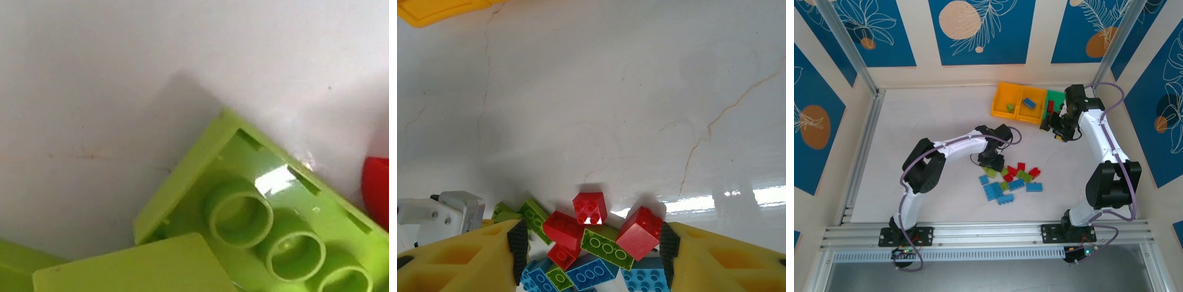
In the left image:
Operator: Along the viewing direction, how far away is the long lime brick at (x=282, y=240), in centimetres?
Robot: 9.4
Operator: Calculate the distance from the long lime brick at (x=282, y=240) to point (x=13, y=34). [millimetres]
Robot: 67
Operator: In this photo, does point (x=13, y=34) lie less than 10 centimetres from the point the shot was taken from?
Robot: yes
